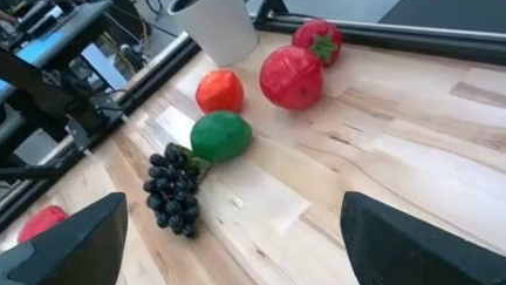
Tell me how far into the scene the big red fruit near (291, 79) sits, measured from the camera. Use centimetres. Roughly is fine. 47 centimetres
Which side of the fingers is the big red fruit near (291, 79) on, and how far over? Use centimetres. Roughly is fine. 10 centimetres right
